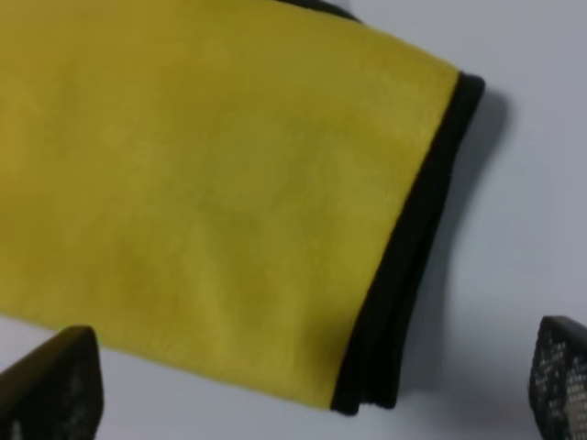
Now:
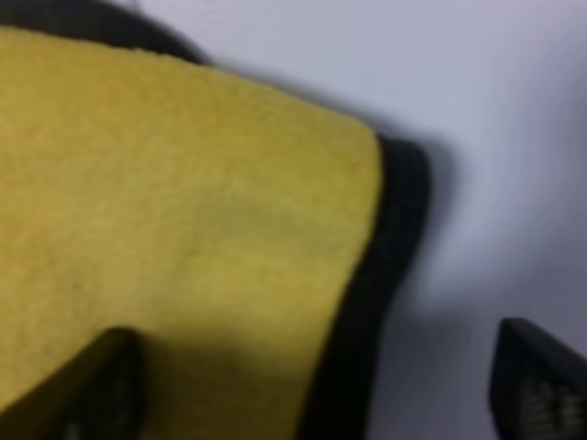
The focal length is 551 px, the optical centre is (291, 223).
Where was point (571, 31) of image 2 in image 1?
[579, 51]
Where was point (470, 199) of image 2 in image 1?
[515, 136]
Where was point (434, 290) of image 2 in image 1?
[489, 186]
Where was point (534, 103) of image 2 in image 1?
[556, 86]
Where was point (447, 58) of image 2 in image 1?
[508, 58]
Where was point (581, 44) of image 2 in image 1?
[584, 58]
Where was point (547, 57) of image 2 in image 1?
[564, 63]
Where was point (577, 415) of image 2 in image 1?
on the gripper
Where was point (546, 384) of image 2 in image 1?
on the gripper
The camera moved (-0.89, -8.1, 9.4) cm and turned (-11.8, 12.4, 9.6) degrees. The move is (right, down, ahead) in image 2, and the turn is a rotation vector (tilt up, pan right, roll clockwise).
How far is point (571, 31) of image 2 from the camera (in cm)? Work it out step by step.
Same point in image 1: (579, 51)
Lens distortion: small
Without the rotation = (579, 51) rotated by (11.8, -12.4, -9.6) degrees = (419, -102)
Shift in x = 419 - 571 = -152 px
Pixels from centre = 419 - 291 = 128 px
Depth = (focal length × move right - pixels from centre × move ahead) / shift = (551 × (-0.89) - 128 × 9.4) / (-152) = (-490.39 - 1203.2) / (-152) = -1693.59 / (-152) = 11.1 cm
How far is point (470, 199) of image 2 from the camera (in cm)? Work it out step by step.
Same point in image 1: (515, 136)
Lens distortion: small
Without the rotation = (515, 136) rotated by (11.8, -12.4, -9.6) degrees = (368, -4)
Shift in y = -4 - 199 = -203 px
Pixels from centre = -4 - 223 = -227 px
Depth = (focal length × move down - pixels from centre × move ahead) / shift = (551 × (-8.1) - (-227) × 9.4) / (-203) = (-4463.1 - (-2133.8)) / (-203) = -2329.3 / (-203) = 11.5 cm
